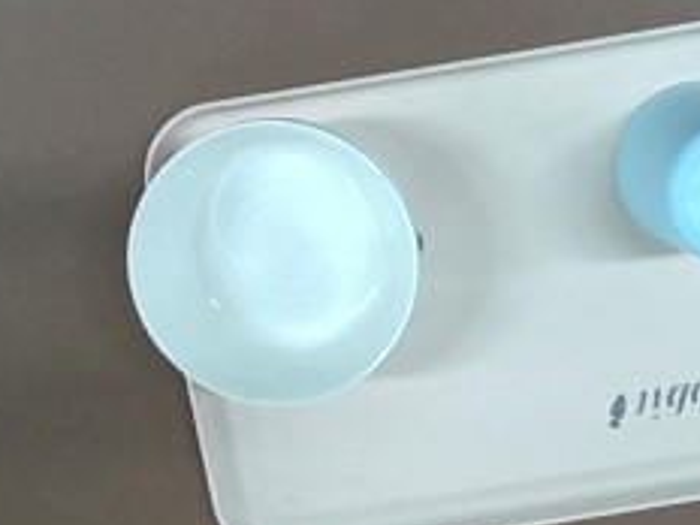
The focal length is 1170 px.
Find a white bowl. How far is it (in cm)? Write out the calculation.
Position in the image: (273, 260)
Endpoints: (128, 262), (417, 262)
Apparent size = 417 - 128 = 289 px
Actual size ≈ 12.0 cm
Depth = focal length · actual size / apparent size = 1170 · 12.0 / 289 = 48.6 cm
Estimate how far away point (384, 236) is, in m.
0.505
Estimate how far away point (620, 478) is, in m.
0.554
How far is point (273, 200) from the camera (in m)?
0.514
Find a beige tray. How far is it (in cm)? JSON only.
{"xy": [502, 484], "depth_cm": 55.5}
